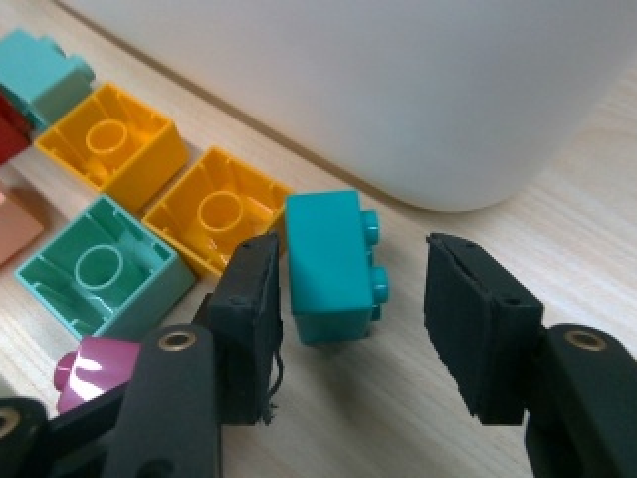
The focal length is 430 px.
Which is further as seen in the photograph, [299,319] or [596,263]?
[596,263]

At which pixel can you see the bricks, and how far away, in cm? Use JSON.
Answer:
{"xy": [223, 210], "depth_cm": 13.2}

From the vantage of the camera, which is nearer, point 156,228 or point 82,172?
point 156,228

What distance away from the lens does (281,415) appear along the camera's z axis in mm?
117

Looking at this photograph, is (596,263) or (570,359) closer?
(570,359)

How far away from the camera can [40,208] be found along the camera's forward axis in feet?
0.49

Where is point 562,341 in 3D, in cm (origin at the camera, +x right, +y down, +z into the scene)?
(3.7, 1.6, 6.6)

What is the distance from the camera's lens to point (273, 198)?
13.0 centimetres

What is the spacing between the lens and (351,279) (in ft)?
0.29

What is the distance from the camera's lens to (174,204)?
12.9 centimetres

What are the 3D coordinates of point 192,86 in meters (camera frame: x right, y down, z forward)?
(-0.050, -0.060, 0.171)

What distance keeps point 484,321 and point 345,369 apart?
0.193 ft

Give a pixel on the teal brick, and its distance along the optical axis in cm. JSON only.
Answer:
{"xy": [327, 263], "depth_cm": 9.2}

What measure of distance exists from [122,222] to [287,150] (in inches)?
2.43

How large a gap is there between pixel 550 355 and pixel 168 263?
0.292 feet

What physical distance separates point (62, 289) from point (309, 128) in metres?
0.09

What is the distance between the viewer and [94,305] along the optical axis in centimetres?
12.6

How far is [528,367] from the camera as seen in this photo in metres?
0.07

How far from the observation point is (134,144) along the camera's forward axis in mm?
138
